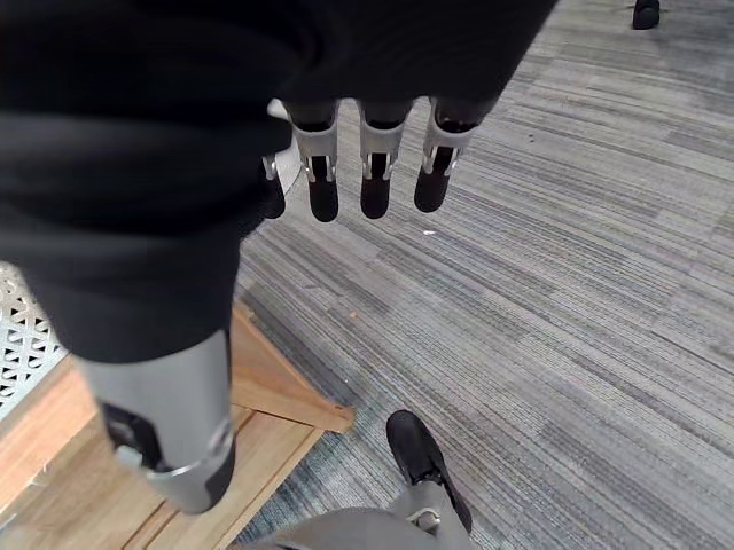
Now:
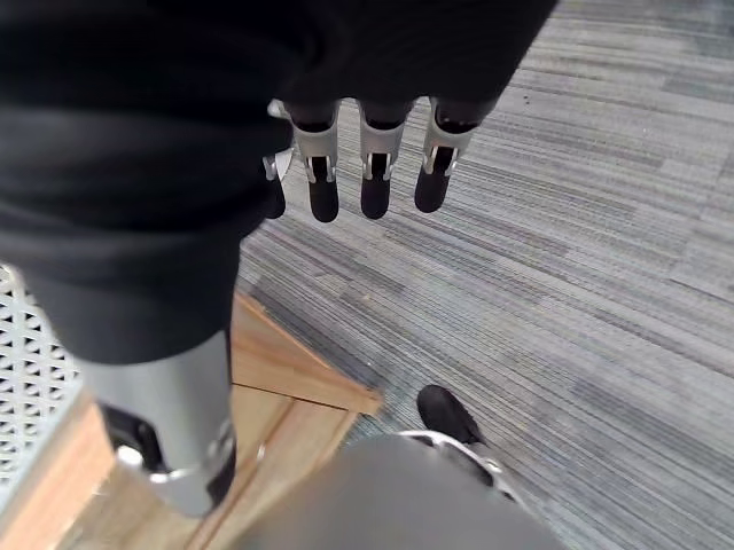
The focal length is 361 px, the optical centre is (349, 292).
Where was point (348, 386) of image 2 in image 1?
[315, 403]
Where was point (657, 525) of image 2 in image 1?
out of view
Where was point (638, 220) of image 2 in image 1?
[626, 269]
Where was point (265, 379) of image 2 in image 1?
hidden
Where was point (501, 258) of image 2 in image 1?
[488, 291]
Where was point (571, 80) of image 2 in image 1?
[577, 123]
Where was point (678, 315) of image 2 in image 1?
[655, 369]
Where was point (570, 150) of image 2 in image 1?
[567, 192]
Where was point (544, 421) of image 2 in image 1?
[509, 460]
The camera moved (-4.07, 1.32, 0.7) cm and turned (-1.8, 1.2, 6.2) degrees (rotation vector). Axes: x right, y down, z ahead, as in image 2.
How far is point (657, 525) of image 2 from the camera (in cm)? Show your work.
Same point in image 1: out of view, so can't triangulate
Depth ≈ 45.9 cm
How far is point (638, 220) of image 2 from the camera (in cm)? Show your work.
Same point in image 1: (626, 269)
Lens distortion: small
Without the rotation = (626, 269) rotated by (1.8, -1.2, -6.2) degrees = (611, 229)
Disparity in x = 611 − 638 = -27 px
Pixels from centre = 611 − 349 = 262 px
Depth = (focal length × move right − pixels from centre × move ahead) ÷ disparity = (361 × (-4.07) − 262 × 0.7) ÷ (-27) = (-1469.27 − 183.4) ÷ (-27) = -1652.67 ÷ (-27) = 61.2 cm
